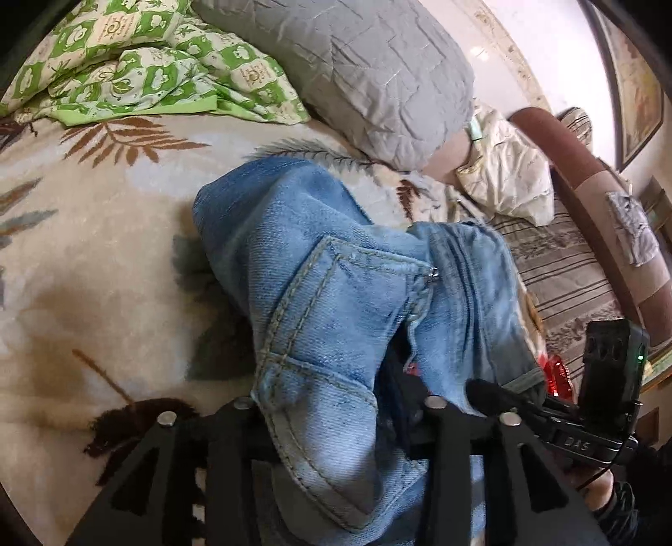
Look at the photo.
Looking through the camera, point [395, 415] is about 0.079 metres away.
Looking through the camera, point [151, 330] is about 0.101 metres away.
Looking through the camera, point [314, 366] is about 0.071 metres away.
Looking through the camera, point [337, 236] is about 0.092 metres away.
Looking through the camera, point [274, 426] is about 0.069 metres away.
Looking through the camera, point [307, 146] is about 0.279 metres away.
